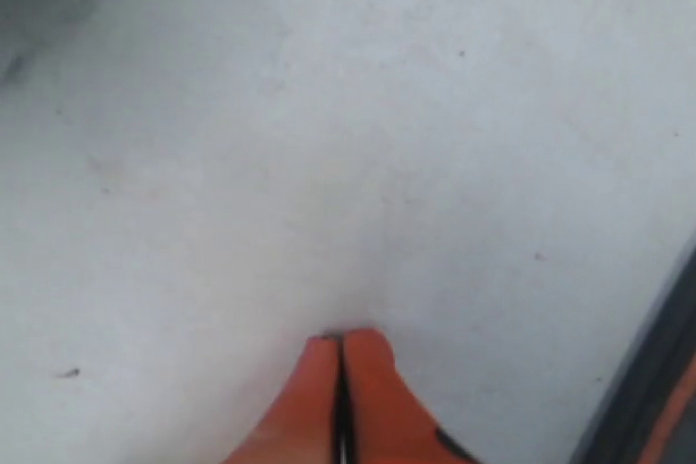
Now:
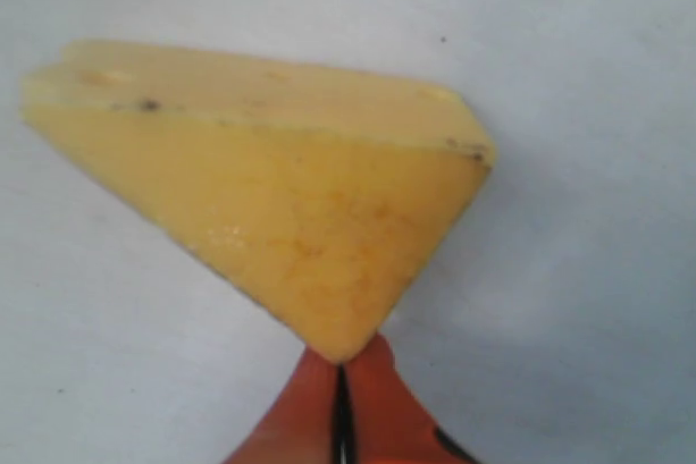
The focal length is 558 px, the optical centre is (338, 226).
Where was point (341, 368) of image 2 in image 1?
on the gripper
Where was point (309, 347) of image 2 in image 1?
moved
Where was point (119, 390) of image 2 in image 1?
out of view
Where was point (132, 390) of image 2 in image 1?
out of view
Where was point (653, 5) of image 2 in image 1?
[474, 301]
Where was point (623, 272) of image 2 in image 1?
out of view
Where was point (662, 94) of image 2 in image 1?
[486, 361]
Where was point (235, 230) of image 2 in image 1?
out of view
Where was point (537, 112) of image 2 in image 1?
hidden
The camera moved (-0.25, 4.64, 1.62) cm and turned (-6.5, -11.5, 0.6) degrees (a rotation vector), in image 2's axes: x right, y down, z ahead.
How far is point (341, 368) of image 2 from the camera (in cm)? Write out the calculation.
Match in image 1: it moves with the camera, so can't triangulate
Depth ≈ 10.1 cm
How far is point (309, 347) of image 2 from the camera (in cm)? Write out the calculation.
Match in image 1: it moved, so can't triangulate
Depth ≈ 10.8 cm
